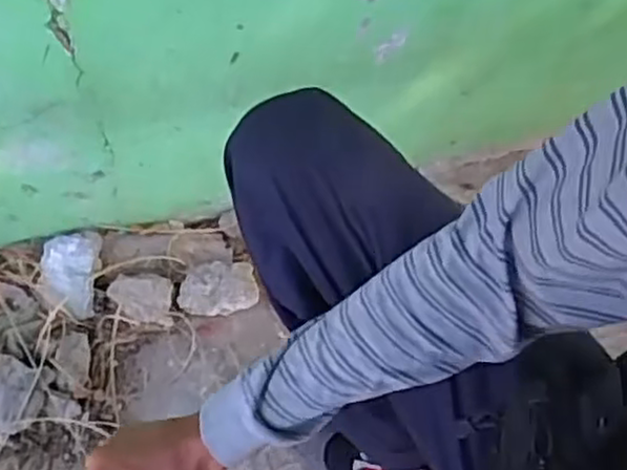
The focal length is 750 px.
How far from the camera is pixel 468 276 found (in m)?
0.498

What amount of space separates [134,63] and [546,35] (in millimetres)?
495

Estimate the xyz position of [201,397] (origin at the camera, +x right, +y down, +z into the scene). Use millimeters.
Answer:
(-148, 213, 986)

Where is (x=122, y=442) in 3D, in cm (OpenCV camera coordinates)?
(-14.6, 15.8, 57.3)

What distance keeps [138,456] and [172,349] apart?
1.500 ft

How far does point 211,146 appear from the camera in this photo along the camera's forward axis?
963 millimetres

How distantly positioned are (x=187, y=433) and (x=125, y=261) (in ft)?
1.543

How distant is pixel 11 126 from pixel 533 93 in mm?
668

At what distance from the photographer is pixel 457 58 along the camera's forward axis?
0.920m

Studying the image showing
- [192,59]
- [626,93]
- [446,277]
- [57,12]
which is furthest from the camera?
[192,59]

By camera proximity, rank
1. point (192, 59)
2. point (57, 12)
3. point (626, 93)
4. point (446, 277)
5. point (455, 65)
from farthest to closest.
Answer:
point (455, 65) > point (192, 59) > point (57, 12) > point (446, 277) > point (626, 93)

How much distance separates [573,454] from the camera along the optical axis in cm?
41.5

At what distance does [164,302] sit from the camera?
3.313 ft

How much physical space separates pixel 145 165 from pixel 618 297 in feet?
2.141

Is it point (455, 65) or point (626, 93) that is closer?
point (626, 93)

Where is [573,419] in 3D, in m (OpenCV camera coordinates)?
(0.147, 0.104, 0.421)

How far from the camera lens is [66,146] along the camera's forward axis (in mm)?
890

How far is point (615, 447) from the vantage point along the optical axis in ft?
1.346

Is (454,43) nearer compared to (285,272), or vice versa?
(285,272)

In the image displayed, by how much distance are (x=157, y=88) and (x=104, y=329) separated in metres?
0.358

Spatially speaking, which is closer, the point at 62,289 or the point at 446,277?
the point at 446,277

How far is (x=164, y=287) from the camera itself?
39.89 inches

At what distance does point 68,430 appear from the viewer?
3.150ft
